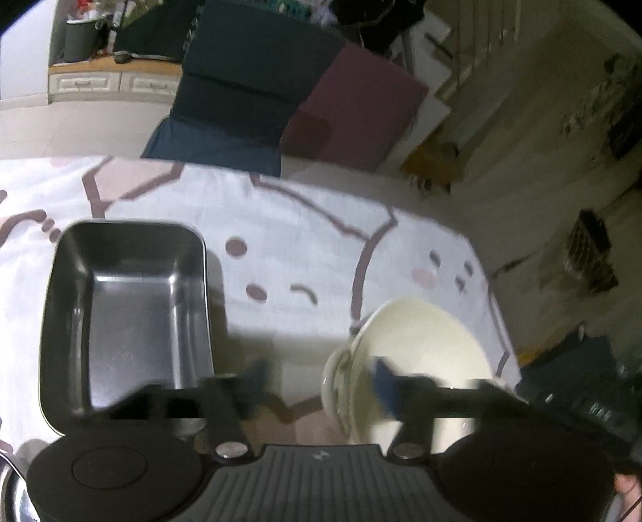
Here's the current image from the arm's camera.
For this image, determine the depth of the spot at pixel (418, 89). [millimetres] 1425 mm
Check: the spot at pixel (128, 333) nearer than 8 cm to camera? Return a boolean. False
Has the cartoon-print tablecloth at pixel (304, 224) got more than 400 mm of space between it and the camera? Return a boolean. False
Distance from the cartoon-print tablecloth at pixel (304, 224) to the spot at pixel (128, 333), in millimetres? 201 mm
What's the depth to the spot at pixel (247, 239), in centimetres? 26.5 cm
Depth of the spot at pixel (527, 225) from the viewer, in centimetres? 194.5 cm
